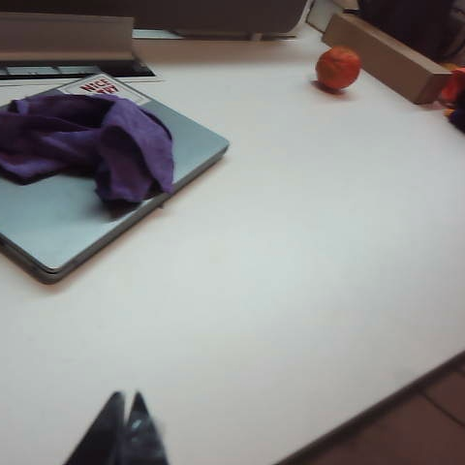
the orange fruit measured width (cm) = 7.4
closer to camera (the orange fruit vs the purple rag) = purple rag
